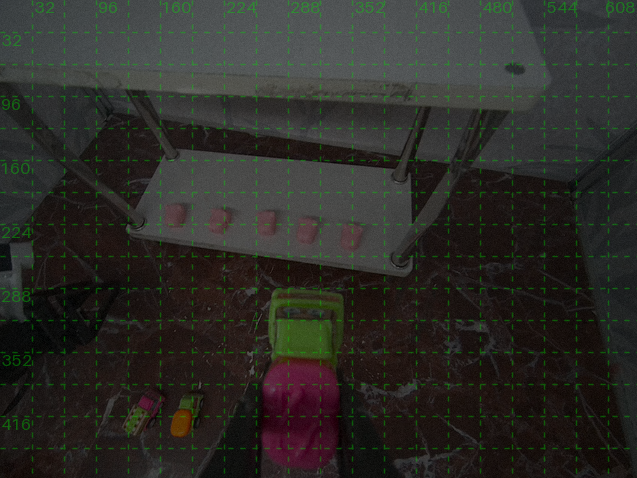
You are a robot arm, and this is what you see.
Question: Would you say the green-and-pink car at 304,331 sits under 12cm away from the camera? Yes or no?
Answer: yes

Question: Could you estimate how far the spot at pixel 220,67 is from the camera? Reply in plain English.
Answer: About 19.8cm from the camera.

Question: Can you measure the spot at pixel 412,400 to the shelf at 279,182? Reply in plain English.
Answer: ~40.0cm

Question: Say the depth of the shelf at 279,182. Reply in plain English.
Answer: Depth: 51.2cm.

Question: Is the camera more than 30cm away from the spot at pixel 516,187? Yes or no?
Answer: yes

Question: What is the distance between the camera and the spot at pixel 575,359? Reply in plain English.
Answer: About 44.0cm from the camera.

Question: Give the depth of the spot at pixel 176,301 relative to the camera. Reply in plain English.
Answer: I'd estimate 46.8cm.

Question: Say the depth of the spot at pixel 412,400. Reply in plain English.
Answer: The spot at pixel 412,400 sits about 40.7cm away.

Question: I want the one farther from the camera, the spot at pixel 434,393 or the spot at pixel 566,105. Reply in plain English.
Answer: The spot at pixel 566,105 is the farther one.

